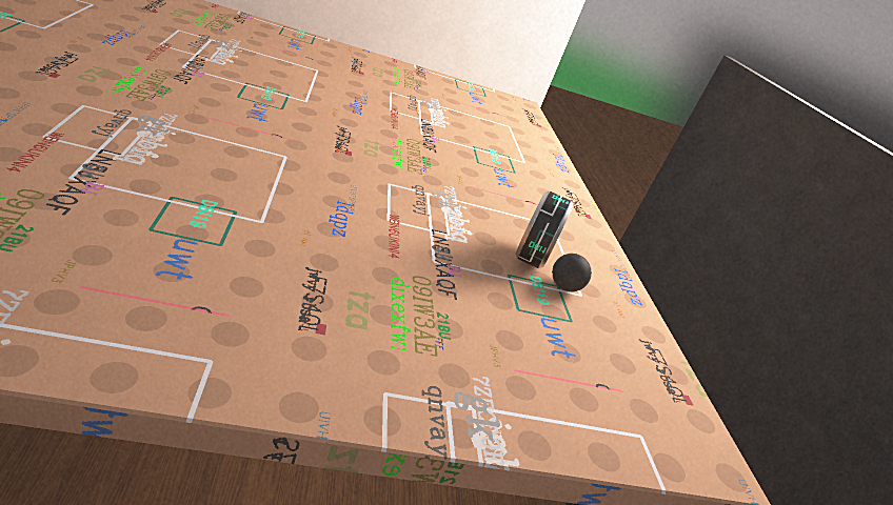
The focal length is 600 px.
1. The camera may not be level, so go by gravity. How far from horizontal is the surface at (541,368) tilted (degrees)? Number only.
0
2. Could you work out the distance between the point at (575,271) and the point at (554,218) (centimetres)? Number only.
6.2
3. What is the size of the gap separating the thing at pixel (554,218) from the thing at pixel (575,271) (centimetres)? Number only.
0.9
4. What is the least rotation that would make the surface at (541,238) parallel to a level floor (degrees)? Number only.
78
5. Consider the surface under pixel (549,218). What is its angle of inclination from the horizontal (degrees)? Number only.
47
